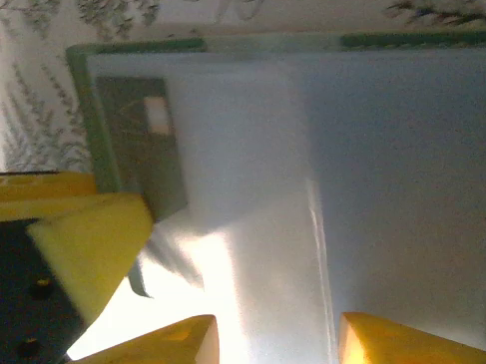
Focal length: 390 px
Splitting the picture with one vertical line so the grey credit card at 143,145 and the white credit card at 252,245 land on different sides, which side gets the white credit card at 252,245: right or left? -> right
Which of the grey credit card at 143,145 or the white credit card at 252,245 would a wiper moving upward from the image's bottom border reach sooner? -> the white credit card
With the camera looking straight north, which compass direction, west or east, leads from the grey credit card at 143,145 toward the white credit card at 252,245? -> east
